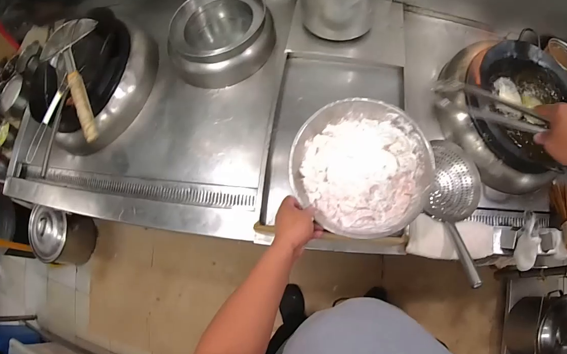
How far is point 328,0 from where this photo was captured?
804 millimetres

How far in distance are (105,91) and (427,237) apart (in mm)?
1055

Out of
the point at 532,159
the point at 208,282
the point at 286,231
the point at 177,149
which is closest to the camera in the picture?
the point at 286,231

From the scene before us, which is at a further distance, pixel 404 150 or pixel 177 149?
pixel 177 149

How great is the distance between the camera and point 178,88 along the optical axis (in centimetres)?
99.5

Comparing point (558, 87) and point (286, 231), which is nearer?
point (286, 231)

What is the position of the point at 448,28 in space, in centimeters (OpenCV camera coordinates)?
(61.8, -59.1, 99.7)

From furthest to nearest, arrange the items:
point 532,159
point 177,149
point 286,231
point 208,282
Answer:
1. point 208,282
2. point 177,149
3. point 532,159
4. point 286,231

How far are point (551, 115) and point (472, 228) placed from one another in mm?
456

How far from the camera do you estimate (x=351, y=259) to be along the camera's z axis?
1431 millimetres

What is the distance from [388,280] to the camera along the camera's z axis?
1.479m

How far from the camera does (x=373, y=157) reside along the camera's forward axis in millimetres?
698

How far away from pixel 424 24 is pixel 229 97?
761 mm

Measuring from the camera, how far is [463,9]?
0.931 meters

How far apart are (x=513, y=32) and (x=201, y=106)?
48.28 inches

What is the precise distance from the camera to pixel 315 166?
0.750 metres

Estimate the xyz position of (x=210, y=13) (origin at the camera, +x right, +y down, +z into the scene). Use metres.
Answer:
(-0.275, -0.549, 0.950)

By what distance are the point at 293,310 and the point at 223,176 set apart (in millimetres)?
852

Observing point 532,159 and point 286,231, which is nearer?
point 286,231

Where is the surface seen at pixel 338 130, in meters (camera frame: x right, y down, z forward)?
(0.135, -0.116, 0.771)

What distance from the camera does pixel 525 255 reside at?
2.042 ft

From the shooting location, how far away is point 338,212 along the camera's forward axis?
0.713 m

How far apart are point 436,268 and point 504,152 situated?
2.958 feet
